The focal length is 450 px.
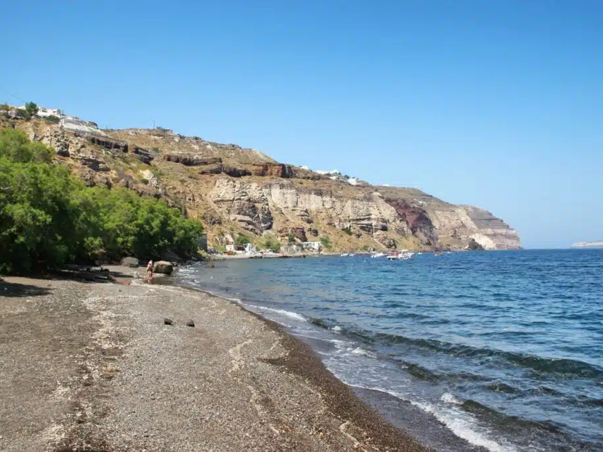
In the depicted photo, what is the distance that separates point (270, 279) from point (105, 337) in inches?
1781

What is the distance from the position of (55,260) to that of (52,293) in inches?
452

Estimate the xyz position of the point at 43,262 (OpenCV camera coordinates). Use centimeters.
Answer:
(-2063, 295, 3593)

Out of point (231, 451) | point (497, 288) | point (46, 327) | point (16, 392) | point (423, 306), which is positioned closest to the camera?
point (231, 451)

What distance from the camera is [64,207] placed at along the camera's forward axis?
3403 cm

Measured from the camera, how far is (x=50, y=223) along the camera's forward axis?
31693 millimetres

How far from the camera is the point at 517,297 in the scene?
1660 inches

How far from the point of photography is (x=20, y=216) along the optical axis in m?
27.3

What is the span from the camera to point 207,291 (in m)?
38.5

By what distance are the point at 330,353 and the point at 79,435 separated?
12158 mm

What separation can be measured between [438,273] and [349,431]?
2864 inches

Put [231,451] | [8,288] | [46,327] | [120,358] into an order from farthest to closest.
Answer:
[8,288] → [46,327] → [120,358] → [231,451]

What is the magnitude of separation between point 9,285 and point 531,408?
83.0ft

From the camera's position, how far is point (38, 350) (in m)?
13.1

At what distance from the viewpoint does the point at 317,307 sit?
111 ft

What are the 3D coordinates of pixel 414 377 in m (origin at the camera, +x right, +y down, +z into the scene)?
(3.93, 5.29, 15.85)

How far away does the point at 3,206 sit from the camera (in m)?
27.6

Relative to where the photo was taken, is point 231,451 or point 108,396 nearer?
point 231,451

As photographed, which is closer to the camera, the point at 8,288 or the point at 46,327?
the point at 46,327

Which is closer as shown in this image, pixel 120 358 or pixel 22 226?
pixel 120 358

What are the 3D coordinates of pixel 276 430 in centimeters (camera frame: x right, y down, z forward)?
(-52, 423, 935)

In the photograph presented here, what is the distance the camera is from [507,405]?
43.1 ft

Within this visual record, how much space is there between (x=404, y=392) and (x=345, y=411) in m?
3.36
